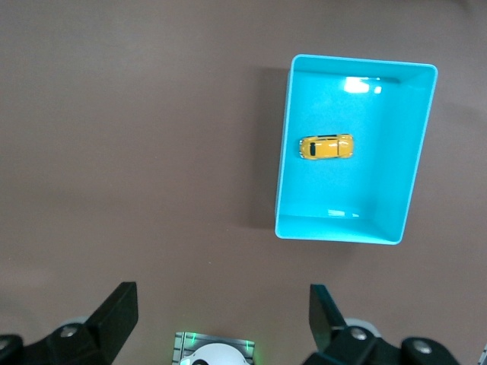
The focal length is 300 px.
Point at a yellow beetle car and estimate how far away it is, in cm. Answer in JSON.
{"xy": [326, 147], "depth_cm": 57.3}
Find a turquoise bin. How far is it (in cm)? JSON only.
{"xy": [380, 167], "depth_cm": 60.9}
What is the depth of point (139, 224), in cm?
65.0
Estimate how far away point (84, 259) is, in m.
0.67
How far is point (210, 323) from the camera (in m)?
0.71
